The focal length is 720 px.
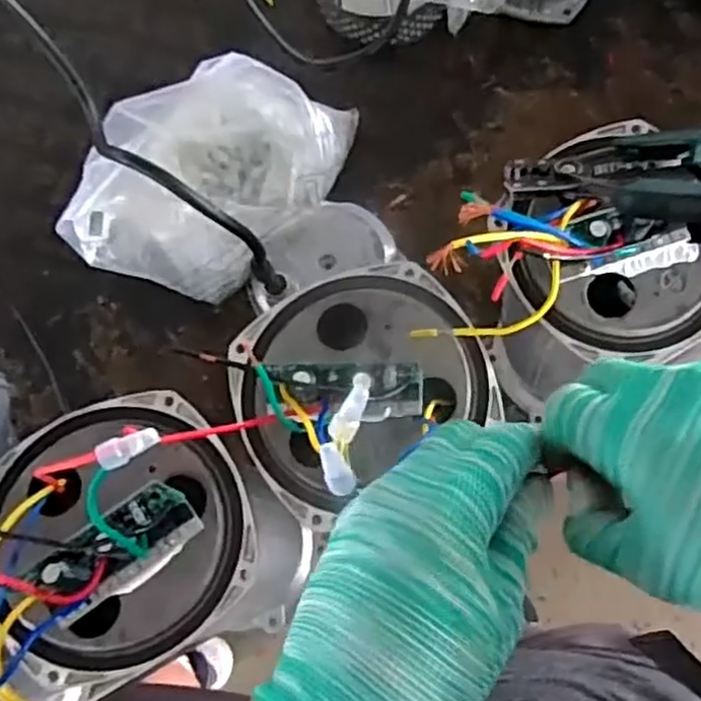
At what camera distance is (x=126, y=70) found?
77.7cm

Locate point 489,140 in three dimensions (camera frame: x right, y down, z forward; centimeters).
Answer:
(14.1, -20.3, 70.6)

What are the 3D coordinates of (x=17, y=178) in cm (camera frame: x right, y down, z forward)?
(-29.3, -15.3, 73.1)

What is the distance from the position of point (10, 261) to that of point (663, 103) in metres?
0.610

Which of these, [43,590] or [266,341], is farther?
[266,341]

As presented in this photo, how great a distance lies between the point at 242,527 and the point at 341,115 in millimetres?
430

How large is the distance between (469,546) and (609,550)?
0.062 metres

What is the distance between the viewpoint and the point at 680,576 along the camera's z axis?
0.237 meters

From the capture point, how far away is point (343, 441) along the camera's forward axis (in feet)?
0.991

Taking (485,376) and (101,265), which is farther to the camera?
(101,265)

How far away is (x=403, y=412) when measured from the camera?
375 mm

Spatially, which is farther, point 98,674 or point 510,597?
point 98,674

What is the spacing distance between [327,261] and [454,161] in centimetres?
18.6

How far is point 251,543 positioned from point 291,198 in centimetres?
30.6

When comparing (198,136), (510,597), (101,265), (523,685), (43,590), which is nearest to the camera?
(510,597)

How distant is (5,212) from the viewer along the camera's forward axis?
2.327 ft

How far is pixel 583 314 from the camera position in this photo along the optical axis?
1.257ft

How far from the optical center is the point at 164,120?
613 millimetres

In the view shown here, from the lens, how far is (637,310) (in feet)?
1.236

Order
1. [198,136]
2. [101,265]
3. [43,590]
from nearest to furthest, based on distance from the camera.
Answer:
[43,590]
[101,265]
[198,136]

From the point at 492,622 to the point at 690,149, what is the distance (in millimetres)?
283

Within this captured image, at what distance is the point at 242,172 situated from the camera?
2.150ft

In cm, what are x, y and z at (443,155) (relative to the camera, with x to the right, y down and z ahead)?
(9.4, -18.3, 69.3)
